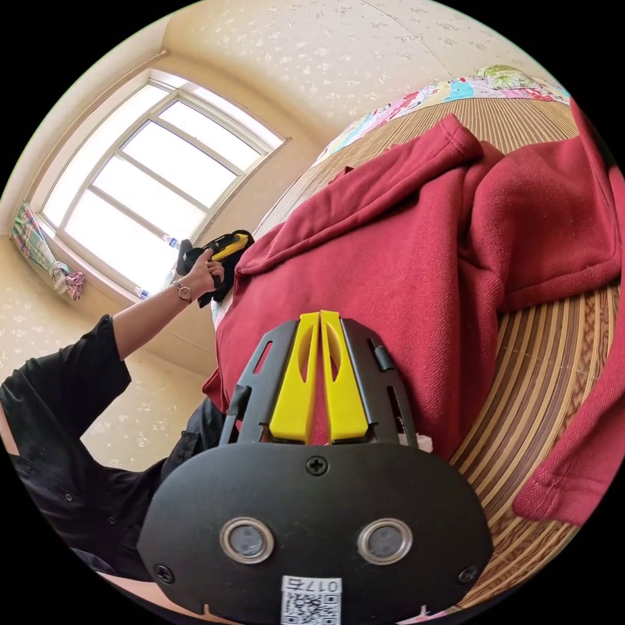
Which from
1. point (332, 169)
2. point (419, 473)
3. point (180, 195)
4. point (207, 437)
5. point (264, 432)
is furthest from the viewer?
point (180, 195)

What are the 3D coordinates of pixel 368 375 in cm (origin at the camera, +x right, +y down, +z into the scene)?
(2.4, 2.7, 7.6)

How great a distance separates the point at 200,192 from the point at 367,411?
207.7 centimetres

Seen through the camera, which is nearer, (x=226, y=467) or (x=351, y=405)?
(x=226, y=467)

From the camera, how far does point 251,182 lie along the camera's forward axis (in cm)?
143.8

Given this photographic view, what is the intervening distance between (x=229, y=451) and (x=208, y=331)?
5.960ft

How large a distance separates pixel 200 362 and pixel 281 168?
80.48 inches

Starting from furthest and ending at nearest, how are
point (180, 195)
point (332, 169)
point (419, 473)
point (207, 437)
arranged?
1. point (180, 195)
2. point (332, 169)
3. point (207, 437)
4. point (419, 473)

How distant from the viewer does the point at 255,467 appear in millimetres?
42

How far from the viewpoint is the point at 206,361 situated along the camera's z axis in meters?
1.660

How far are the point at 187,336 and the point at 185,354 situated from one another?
0.192 metres

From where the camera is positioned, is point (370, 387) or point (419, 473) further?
point (370, 387)

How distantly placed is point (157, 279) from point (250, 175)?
124.7 cm

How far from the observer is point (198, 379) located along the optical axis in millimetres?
1557

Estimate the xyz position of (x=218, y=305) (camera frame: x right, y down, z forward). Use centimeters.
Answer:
(-38.0, -3.0, 71.3)

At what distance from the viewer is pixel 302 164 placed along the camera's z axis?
1588 mm

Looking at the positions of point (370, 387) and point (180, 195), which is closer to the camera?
point (370, 387)

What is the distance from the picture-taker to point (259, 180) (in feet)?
4.807

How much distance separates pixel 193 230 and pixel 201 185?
46.9cm

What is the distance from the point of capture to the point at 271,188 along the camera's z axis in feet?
5.030

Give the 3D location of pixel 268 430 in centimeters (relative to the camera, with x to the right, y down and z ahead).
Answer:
(-1.6, 4.2, 5.9)

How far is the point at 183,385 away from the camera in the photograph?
4.340 ft

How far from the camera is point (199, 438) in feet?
1.169
